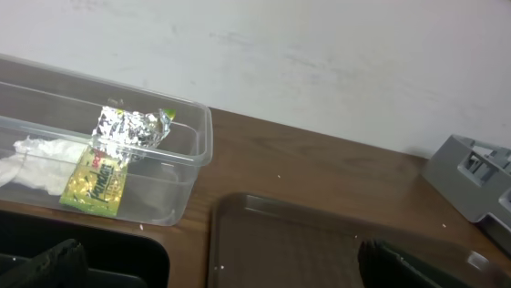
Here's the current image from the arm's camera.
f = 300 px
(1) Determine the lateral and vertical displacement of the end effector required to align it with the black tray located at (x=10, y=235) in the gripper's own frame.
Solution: Left by 17.1 centimetres, then down by 9.5 centimetres
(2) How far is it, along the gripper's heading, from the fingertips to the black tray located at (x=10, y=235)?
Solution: 11.2 centimetres
